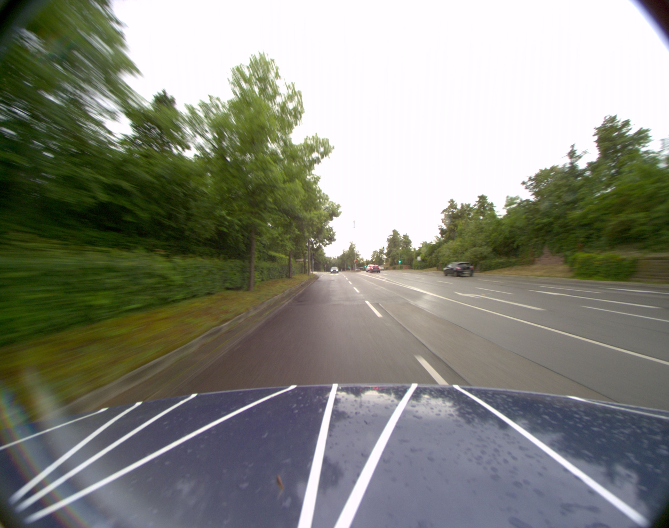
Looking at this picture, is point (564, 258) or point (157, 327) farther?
point (564, 258)

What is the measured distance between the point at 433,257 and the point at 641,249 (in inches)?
1413

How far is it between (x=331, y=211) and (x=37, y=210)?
50.9 feet

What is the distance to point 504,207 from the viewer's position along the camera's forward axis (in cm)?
2349

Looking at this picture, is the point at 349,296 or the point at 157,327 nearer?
the point at 157,327

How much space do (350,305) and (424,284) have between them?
864 centimetres

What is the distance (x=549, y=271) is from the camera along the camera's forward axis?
17681mm

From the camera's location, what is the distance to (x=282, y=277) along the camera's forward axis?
59.8 feet

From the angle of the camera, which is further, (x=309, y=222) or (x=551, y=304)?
(x=309, y=222)

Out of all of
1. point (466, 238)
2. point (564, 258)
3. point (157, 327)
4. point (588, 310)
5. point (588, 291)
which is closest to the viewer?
point (157, 327)

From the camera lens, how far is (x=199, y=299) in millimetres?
7026

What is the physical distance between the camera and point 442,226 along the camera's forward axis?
4467cm

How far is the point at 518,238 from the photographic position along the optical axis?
23.5 meters

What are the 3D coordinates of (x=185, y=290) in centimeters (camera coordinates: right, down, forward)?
(-392, 62, 613)

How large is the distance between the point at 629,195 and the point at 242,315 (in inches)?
884

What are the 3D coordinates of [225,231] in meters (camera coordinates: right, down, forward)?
(-7.14, -2.25, 15.18)

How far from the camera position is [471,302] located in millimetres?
8760

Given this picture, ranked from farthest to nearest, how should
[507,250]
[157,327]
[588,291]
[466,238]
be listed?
[466,238], [507,250], [588,291], [157,327]

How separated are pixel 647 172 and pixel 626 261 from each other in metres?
6.94

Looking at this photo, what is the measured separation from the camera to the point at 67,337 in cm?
364

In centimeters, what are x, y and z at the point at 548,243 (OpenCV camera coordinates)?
(1780, -193, 1967)

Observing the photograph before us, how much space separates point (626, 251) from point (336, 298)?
16.4 meters

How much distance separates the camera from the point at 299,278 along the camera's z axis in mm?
21758
